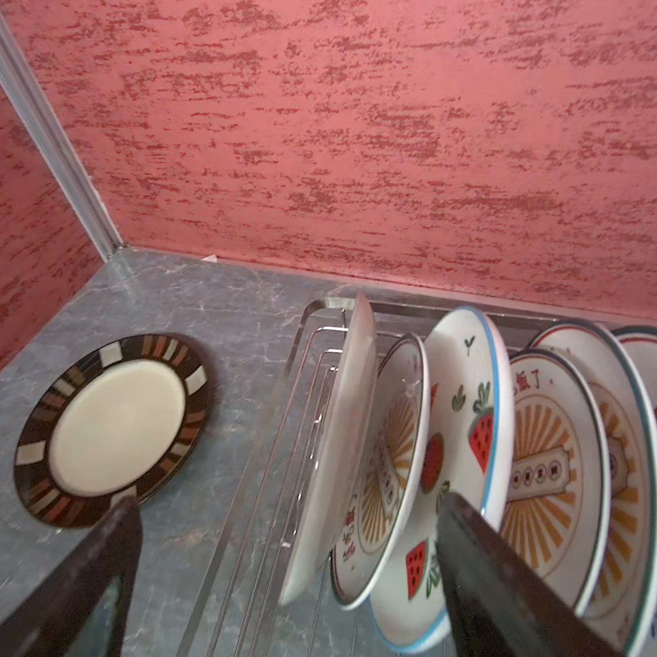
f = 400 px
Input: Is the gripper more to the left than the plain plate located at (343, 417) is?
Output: Yep
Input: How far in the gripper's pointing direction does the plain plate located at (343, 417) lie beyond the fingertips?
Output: Roughly 0.097m ahead of the tips.
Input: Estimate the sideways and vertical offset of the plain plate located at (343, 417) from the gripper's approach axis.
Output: It's 0.033m right and 0.060m down in the gripper's frame.
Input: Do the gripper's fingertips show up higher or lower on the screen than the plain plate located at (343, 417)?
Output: The gripper's fingertips are lower in the frame.
